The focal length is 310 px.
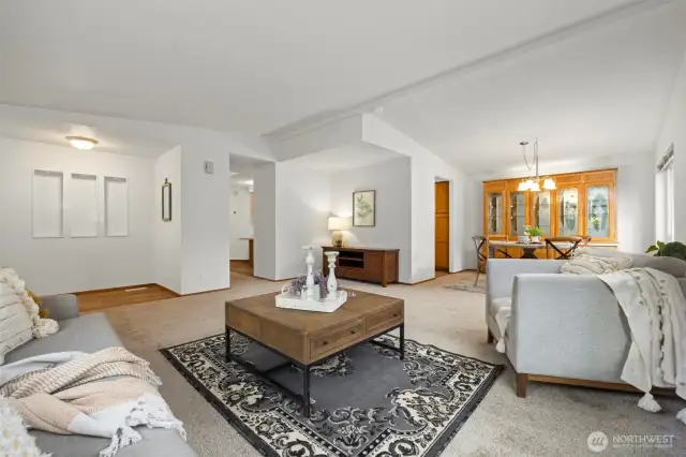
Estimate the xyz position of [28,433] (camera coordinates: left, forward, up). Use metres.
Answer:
(0.87, 0.87, -0.57)

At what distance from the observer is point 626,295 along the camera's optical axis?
5.69 ft

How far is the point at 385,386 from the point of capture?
79.6 inches

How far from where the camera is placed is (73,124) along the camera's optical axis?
154 inches

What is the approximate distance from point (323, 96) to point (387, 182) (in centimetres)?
236

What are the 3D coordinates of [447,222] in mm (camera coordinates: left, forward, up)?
(-2405, 7246, 136)

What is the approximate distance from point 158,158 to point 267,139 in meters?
1.92

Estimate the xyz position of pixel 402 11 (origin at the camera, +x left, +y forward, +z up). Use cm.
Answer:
(-45, 239, 165)

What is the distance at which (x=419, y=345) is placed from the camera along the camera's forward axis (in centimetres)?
271

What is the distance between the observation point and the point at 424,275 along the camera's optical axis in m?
5.86

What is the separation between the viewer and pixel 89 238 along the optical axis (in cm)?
505

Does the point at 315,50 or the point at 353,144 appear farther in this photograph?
the point at 353,144

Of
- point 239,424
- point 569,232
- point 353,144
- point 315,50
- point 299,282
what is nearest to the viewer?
point 239,424

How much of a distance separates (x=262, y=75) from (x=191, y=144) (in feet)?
6.85

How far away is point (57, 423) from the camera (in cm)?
95

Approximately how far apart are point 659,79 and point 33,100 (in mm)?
6927

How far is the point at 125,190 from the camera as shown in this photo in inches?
213

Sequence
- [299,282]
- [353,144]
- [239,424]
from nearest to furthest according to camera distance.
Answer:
1. [239,424]
2. [299,282]
3. [353,144]

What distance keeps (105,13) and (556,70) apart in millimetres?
4101

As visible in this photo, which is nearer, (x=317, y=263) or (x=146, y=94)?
(x=146, y=94)

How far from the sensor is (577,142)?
5.09m

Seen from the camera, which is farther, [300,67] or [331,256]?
[300,67]

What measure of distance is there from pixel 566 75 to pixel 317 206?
4.54 metres
